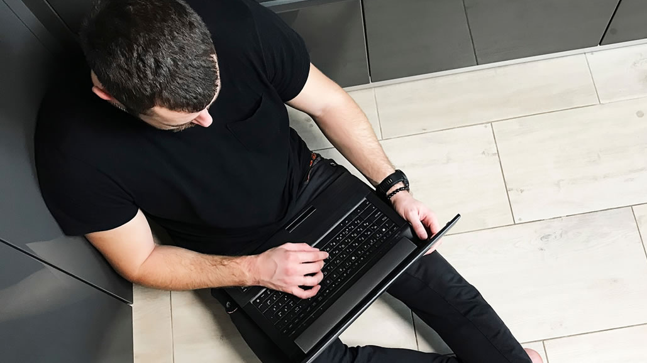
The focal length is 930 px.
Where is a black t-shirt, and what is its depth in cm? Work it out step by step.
Location: (193, 160)
Opposite edges: (46, 203), (305, 81)
Size in pixels = √((305 − 46)² + (203 − 81)²) = 286 px
Real size ≈ 51.5 cm
Depth = focal length × real size ÷ size in pixels = 930 × 51.5 ÷ 286 = 167.5 cm
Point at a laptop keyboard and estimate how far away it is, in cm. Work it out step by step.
Location: (336, 269)
Opposite edges: (275, 325), (384, 215)
Size in pixels = √((384 − 275)² + (325 − 215)²) = 155 px
Real size ≈ 30.2 cm
Depth = focal length × real size ÷ size in pixels = 930 × 30.2 ÷ 155 = 181.2 cm
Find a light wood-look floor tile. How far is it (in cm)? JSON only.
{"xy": [616, 154], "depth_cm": 221.6}
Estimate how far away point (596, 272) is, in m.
2.110
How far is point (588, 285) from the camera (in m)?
2.099
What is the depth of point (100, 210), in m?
1.630
